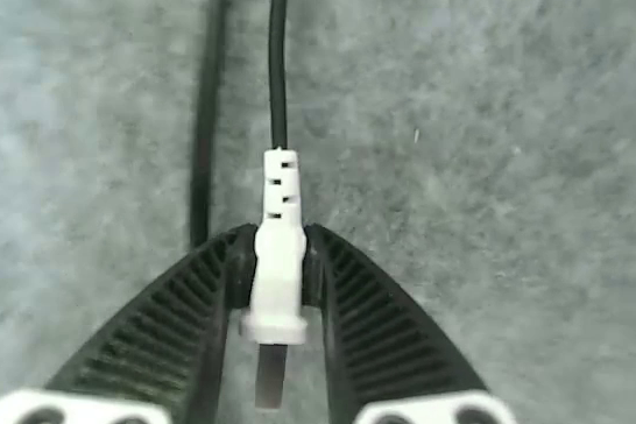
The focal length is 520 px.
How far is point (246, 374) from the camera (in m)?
0.139
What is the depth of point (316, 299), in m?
0.117
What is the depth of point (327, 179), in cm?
12.9
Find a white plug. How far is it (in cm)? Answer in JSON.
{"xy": [274, 320], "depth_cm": 11.2}
